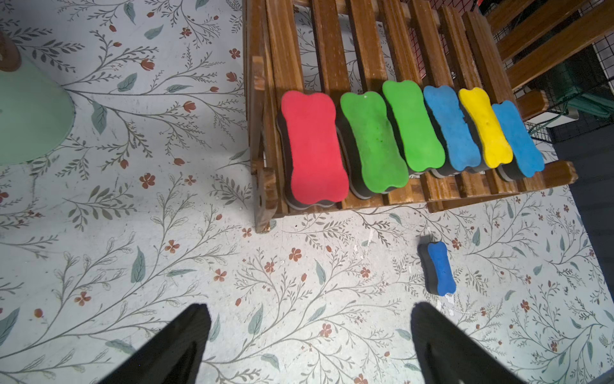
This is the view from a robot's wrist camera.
In the left-right direction, the blue eraser near (527, 163) is displaced from the claw by 19.7 cm to the right.
Centering the tool tip on the red eraser near (318, 180) calls for a sideways translation of 0.7 cm to the right.
Straight-line range from the fingertips to the yellow eraser near (497, 154): 19.8 cm.
